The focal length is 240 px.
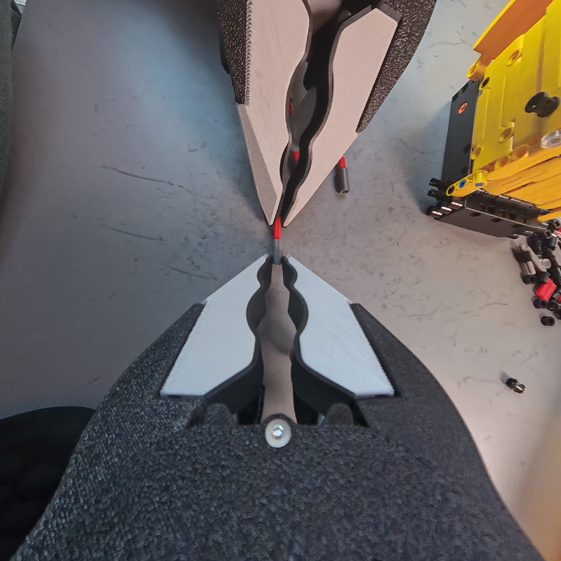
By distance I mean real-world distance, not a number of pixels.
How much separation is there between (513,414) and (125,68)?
1.173 feet

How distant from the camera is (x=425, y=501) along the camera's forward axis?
0.042m

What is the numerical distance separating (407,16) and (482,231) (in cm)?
14.6

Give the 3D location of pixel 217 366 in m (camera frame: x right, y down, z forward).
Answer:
(-0.019, 0.026, 0.070)

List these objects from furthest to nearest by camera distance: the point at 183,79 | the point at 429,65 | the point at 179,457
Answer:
1. the point at 429,65
2. the point at 183,79
3. the point at 179,457

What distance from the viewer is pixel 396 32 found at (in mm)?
100

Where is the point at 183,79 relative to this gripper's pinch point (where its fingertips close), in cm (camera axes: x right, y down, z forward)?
(-6.6, -12.3, 0.8)

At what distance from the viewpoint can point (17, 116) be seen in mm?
142

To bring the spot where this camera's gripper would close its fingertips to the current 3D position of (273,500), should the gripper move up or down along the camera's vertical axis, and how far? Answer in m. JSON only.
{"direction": "down", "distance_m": 0.054}

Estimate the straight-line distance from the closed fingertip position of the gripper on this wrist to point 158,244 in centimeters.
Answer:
7.7

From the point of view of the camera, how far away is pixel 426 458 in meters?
0.051

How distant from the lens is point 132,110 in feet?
0.502

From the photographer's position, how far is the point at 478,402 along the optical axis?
0.166m

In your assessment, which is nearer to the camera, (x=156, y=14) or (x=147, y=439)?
(x=147, y=439)

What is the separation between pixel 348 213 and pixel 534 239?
0.151m

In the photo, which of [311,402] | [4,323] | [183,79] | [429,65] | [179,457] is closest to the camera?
[179,457]

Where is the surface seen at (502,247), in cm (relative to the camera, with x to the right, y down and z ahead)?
(17.2, -2.5, 18.2)

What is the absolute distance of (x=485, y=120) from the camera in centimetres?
14.2

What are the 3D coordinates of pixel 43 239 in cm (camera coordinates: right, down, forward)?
(-13.9, -2.4, 13.8)

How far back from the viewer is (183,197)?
0.152 m

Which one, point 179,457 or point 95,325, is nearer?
point 179,457

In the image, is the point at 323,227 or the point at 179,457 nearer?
the point at 179,457

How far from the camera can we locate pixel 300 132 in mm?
147

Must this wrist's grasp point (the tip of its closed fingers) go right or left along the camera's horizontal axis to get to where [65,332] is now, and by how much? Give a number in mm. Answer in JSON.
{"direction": "left", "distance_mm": 123}

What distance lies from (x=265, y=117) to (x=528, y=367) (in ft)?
0.804

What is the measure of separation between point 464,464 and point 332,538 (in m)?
0.033

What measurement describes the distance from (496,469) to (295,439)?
0.206 meters
